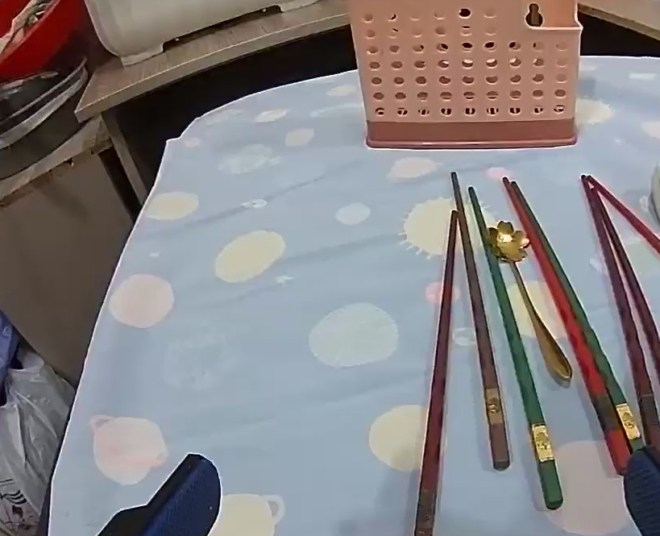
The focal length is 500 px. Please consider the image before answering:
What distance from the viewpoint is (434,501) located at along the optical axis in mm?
186

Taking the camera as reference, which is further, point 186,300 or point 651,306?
point 186,300

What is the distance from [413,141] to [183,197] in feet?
0.684

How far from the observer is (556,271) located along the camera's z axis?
26.7 centimetres

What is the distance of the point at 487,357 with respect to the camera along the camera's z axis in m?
0.233

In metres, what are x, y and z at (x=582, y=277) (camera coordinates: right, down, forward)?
(0.147, 0.004, 0.264)

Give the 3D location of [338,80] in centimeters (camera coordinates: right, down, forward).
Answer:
(0.4, -23.5, 59.3)

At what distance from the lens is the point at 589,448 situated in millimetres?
186

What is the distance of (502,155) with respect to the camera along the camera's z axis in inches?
15.05

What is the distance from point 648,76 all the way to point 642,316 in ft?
1.410

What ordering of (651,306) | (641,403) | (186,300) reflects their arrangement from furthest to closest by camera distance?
1. (186,300)
2. (651,306)
3. (641,403)

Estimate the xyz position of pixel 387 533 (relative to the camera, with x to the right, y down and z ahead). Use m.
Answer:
(0.020, 0.108, 0.182)

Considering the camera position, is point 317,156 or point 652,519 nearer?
point 652,519

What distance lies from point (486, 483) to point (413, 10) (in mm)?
328

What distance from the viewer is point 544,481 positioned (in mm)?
176

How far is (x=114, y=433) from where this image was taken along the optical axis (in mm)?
245

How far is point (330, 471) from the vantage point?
210mm

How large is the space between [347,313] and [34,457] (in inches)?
32.29

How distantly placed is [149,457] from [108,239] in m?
0.632

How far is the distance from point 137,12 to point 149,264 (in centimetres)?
50.6

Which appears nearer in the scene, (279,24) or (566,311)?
(566,311)

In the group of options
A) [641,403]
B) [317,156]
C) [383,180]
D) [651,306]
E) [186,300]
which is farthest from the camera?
[317,156]

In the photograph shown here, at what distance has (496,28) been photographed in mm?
332
